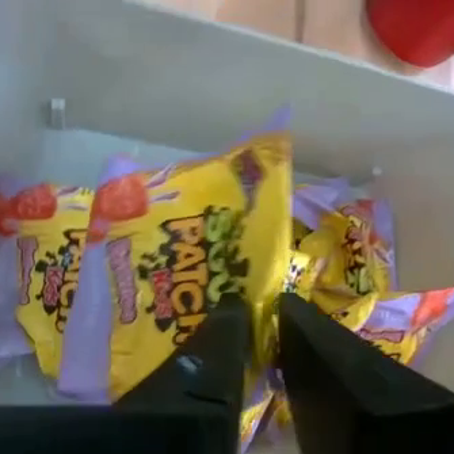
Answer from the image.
Input: Sideways adjustment for the yellow candy packet at (190, 225)?
Output: That's 2.1 cm left.
Input: Please tell me the depth of the yellow candy packet at (190, 225) as seen from the camera.
Output: Maybe 12.3 cm.
